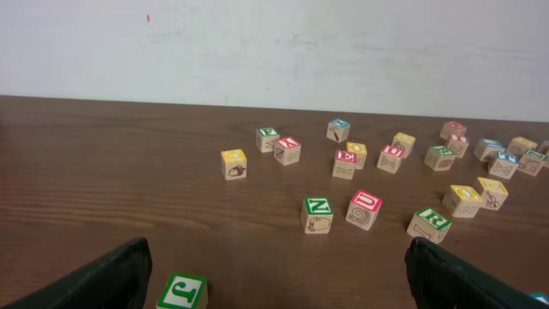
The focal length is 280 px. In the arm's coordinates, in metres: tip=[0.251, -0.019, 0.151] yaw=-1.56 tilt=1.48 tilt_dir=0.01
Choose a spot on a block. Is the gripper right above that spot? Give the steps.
Block: at (185, 290)
Where the gripper would land: below the image
Gap right in the image ≈ -0.059 m
Gap up in the image ≈ 0.067 m
Image right, in the arm's axes = (cos(yaw), sin(yaw)) = (cos(-1.56), sin(-1.56)) = (0.011, -1.000)
Image up, in the arm's axes = (-sin(yaw), cos(yaw)) = (1.000, 0.011)
Move = gap right * image right + gap up * image up = -0.059 * (0.011, -1.000) + 0.067 * (1.000, 0.011) = (0.066, 0.060) m
New position = tip + move = (0.251, -0.019) + (0.066, 0.060) = (0.317, 0.041) m
Distance to move = sqrt(0.066^2 + 0.060^2) = 0.089 m
Lined up (within 0.02 m)? 0.089 >= 0.02, so no
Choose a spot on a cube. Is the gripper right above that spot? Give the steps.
Cube: at (364, 204)
Where the gripper would land: below the image
Gap right in the image ≈ 0.113 m
Gap up in the image ≈ 0.180 m
Image right, in the arm's axes = (cos(yaw), sin(yaw)) = (cos(-1.56), sin(-1.56)) = (0.011, -1.000)
Image up, in the arm's axes = (-sin(yaw), cos(yaw)) = (1.000, 0.011)
Move = gap right * image right + gap up * image up = 0.113 * (0.011, -1.000) + 0.180 * (1.000, 0.011) = (0.181, -0.111) m
New position = tip + move = (0.251, -0.019) + (0.181, -0.111) = (0.432, -0.130) m
Distance to move = sqrt(0.181^2 + (-0.111)^2) = 0.212 m
Lined up (within 0.02 m)? 0.212 >= 0.02, so no
